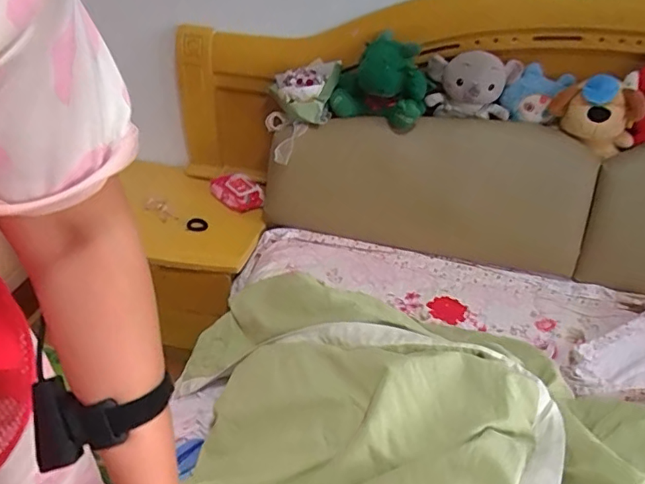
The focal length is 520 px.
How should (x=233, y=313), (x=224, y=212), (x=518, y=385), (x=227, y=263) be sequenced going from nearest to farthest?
1. (x=518, y=385)
2. (x=233, y=313)
3. (x=227, y=263)
4. (x=224, y=212)

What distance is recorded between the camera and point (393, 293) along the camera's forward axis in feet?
3.985

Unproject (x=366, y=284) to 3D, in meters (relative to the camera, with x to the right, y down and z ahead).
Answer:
(0.105, 0.102, 1.244)

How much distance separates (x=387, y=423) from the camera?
0.615 m

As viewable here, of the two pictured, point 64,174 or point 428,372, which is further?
point 428,372

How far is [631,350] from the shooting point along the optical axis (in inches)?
41.60

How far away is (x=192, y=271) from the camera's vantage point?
4.281ft

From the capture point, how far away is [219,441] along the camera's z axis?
2.358ft

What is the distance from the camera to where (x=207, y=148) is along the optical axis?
1.527 metres

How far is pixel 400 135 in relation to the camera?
3.951ft

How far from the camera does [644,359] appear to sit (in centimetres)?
104.4

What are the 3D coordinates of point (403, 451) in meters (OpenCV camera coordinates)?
(0.092, 0.238, 0.592)

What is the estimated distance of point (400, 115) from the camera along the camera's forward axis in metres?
1.170

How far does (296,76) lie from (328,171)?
26.2cm

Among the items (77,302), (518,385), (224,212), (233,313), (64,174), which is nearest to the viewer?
(64,174)

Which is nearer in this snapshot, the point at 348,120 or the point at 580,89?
the point at 580,89

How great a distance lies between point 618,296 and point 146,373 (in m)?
1.117

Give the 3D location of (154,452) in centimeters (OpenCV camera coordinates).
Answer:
(-12.9, 16.1, 39.8)

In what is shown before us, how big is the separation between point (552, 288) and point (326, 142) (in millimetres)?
659

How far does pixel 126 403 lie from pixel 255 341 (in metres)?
0.548

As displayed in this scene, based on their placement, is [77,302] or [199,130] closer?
[77,302]

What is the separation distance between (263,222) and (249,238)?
0.074 m

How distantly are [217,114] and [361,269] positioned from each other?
608 mm
